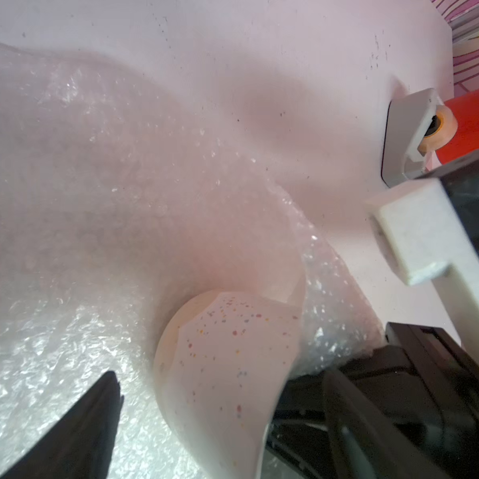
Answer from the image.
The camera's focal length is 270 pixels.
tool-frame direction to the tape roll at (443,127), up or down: up
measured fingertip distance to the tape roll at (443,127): 15.8 inches
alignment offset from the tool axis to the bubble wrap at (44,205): left: 3.6 inches and up: 1.5 inches
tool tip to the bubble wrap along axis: 2.8 inches
